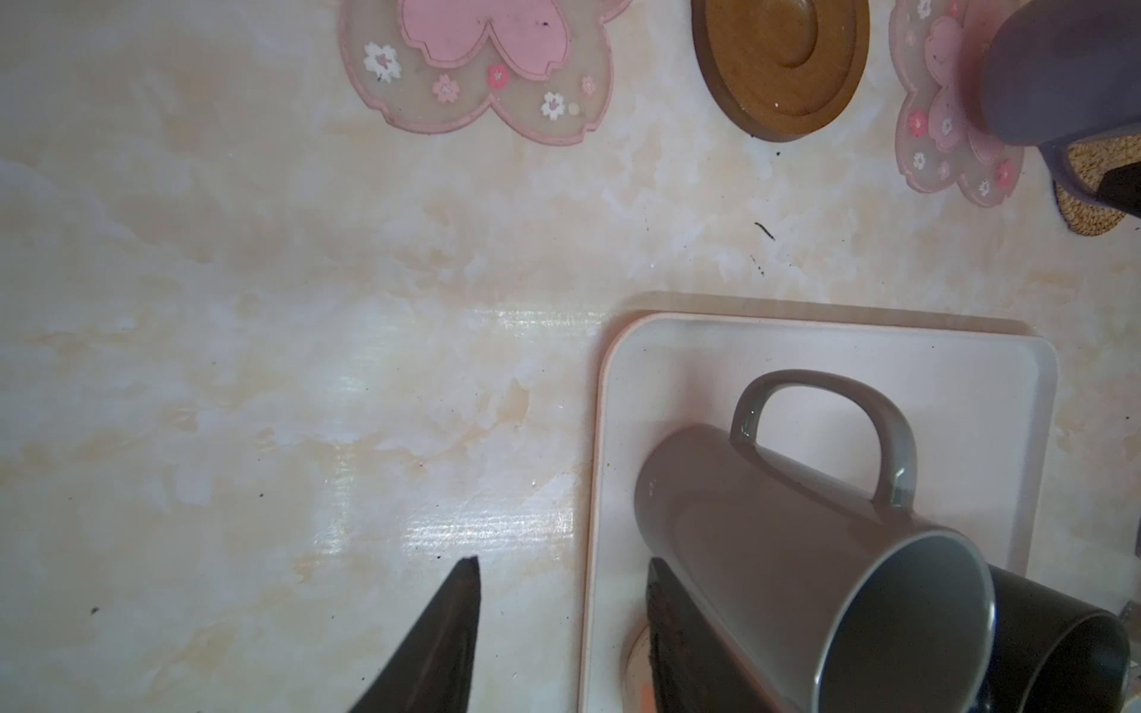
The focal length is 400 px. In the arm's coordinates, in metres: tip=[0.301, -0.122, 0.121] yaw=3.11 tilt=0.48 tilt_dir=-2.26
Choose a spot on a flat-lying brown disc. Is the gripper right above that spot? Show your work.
Flat-lying brown disc: pixel (782, 53)
Where the gripper would land: (497, 438)
Offset right in the image ≈ 0.157 m
Offset up in the image ≈ 0.189 m
Image right, in the arm's axes = (cos(yaw), sin(yaw)) = (cos(3.11), sin(3.11)) = (-1.000, 0.032)
Image up, in the arm's axes = (-sin(yaw), cos(yaw)) = (-0.032, -1.000)
Move = offset right × image right + offset up × image up = 0.157 × (-1.000, 0.032) + 0.189 × (-0.032, -1.000) = (-0.163, -0.184) m
Target = tip + move = (0.301, -0.122) + (-0.163, -0.184) = (0.138, -0.306) m
Length of the move = √((-0.163)² + (-0.184)²) = 0.246 m
Lined up (within 0.02 m)? 0.246 ≥ 0.02, so no
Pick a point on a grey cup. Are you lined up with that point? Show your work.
Grey cup: pixel (845, 595)
Where the gripper would land: (497, 438)
Offset right in the image ≈ 0.082 m
Offset up in the image ≈ -0.016 m
Image right, in the arm's axes = (cos(yaw), sin(yaw)) = (cos(3.11), sin(3.11)) = (-1.000, 0.032)
Image up, in the arm's axes = (-sin(yaw), cos(yaw)) = (-0.032, -1.000)
Move = offset right × image right + offset up × image up = 0.082 × (-1.000, 0.032) + (-0.016) × (-0.032, -1.000) = (-0.081, 0.019) m
Target = tip + move = (0.301, -0.122) + (-0.081, 0.019) = (0.220, -0.103) m
Length of the move = √((-0.081)² + 0.019²) = 0.083 m
Lined up (within 0.02 m)? 0.083 ≥ 0.02, so no
